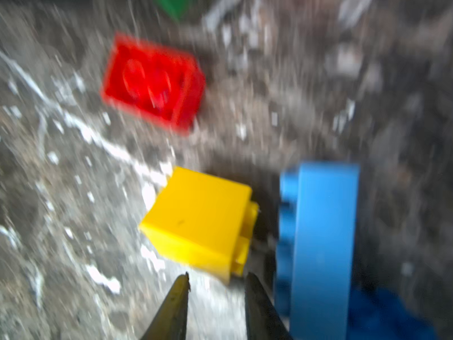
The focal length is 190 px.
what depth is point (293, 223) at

3.0 in.

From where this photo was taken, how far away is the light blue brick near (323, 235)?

2.8 in.

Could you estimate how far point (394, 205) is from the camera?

3.8 in.

